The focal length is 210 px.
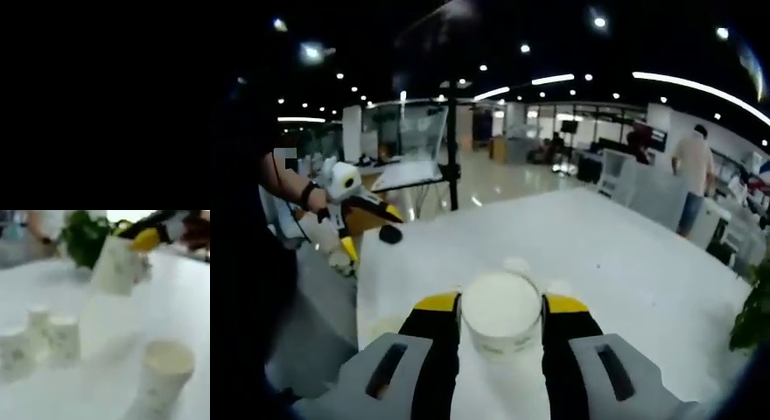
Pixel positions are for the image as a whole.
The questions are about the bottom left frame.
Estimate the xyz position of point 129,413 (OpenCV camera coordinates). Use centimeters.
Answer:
(4.1, 14.0, 28.4)

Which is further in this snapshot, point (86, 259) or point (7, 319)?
point (86, 259)

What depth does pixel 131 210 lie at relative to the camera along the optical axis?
5.278 meters

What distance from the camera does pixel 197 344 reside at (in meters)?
0.480

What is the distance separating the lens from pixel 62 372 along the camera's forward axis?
1.164ft

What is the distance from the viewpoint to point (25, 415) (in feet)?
0.850

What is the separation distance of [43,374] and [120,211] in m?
5.943

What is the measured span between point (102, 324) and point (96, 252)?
405 mm

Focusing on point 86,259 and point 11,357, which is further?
point 86,259

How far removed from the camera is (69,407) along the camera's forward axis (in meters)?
0.285

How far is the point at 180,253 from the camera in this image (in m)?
3.185

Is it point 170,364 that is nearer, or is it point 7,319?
point 170,364

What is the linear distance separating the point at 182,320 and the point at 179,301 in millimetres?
170

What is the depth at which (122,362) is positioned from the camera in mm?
398

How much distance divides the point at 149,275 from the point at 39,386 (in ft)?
2.512

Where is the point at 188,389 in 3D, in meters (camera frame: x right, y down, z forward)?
(0.153, 0.122, 0.336)

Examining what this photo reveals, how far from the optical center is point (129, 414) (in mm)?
281
